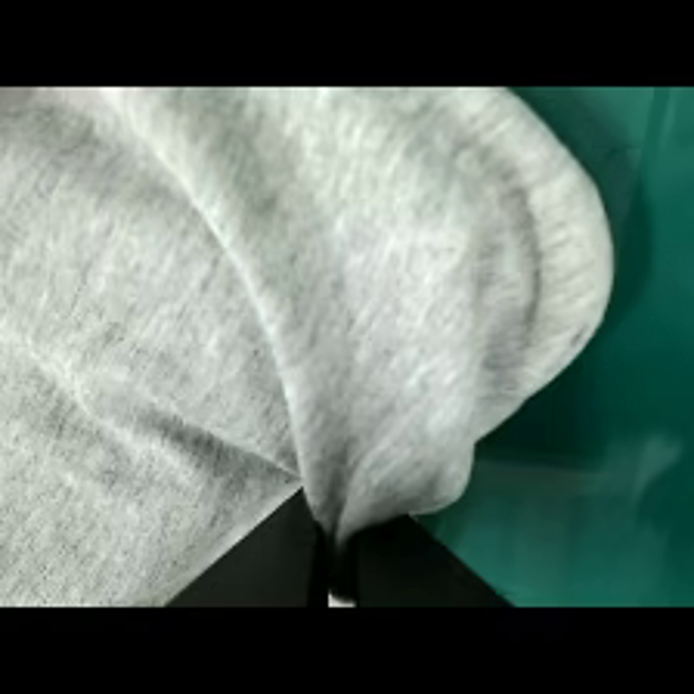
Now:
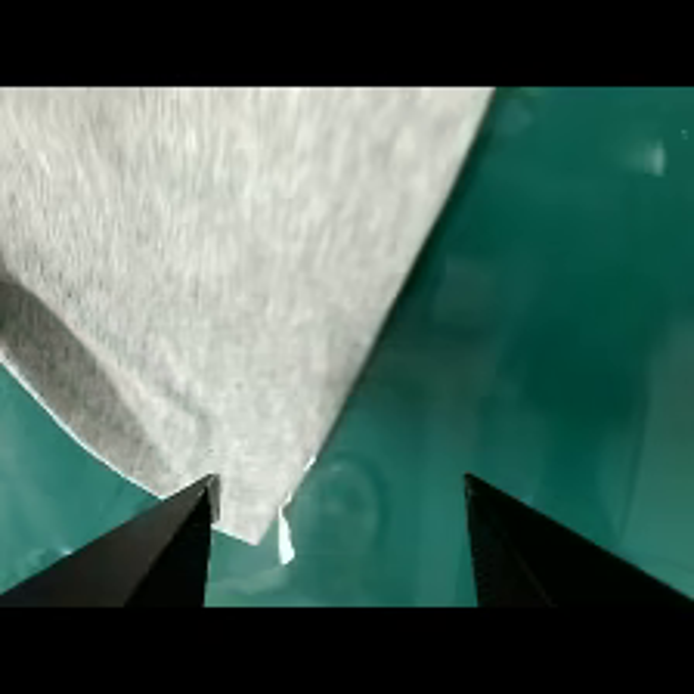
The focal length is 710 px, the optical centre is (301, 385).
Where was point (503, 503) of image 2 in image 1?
on the gripper
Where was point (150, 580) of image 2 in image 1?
on the gripper
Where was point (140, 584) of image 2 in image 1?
on the gripper
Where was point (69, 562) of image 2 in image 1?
on the gripper
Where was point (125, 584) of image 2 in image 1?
on the gripper
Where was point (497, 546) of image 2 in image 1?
on the gripper
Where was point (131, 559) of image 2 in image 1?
on the gripper
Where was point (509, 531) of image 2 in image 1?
on the gripper
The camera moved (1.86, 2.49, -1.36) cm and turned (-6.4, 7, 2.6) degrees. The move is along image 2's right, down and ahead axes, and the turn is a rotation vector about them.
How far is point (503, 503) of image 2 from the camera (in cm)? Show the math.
Match in image 1: it moves with the camera, so can't triangulate
Estimated depth ≈ 14.6 cm
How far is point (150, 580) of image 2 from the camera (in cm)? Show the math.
Match in image 1: it moves with the camera, so can't triangulate
Estimated depth ≈ 12.5 cm
